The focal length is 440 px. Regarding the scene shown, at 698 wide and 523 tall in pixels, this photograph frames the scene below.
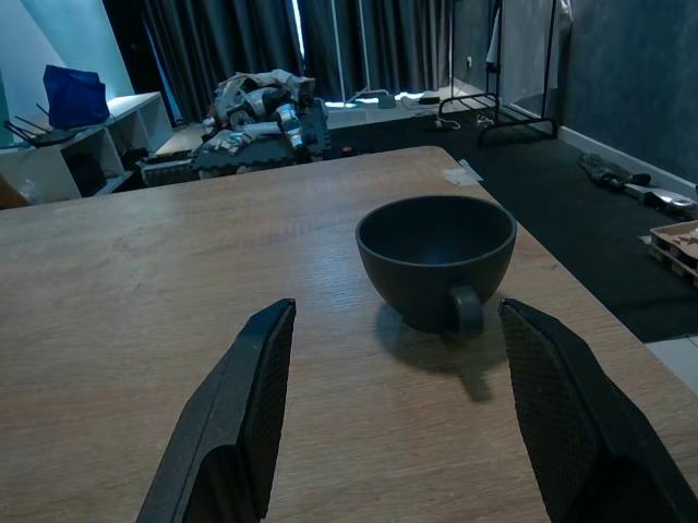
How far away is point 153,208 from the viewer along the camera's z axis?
568 mm

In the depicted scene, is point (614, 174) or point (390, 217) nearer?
point (390, 217)

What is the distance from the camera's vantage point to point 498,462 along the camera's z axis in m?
0.210

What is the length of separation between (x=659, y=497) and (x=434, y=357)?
0.703 ft

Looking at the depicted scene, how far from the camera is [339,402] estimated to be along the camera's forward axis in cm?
25.3

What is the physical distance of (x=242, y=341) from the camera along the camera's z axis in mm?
82

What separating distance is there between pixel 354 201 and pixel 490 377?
0.956ft

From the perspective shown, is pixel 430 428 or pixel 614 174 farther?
pixel 614 174

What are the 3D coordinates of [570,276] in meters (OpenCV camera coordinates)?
(0.165, 0.014, 0.330)

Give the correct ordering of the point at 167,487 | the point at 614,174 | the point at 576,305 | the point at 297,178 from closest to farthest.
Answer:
the point at 167,487
the point at 576,305
the point at 297,178
the point at 614,174

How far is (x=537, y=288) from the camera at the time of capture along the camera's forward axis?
322mm

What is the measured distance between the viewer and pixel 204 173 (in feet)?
5.075

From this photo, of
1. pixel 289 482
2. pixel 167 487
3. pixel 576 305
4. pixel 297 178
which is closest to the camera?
pixel 167 487

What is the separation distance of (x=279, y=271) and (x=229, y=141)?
129.0cm

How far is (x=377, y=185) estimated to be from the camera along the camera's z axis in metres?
0.534

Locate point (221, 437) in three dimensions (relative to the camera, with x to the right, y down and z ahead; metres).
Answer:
(-0.019, 0.027, 0.065)

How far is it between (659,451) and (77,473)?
0.892 feet

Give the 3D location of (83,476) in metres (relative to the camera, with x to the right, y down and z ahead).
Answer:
(-0.142, 0.117, 0.235)

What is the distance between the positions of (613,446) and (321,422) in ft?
0.646

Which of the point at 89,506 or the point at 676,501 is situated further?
the point at 89,506

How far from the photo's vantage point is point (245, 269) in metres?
0.401

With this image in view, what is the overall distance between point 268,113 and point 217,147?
0.299 metres

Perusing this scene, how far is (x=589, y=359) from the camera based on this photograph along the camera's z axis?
0.078m
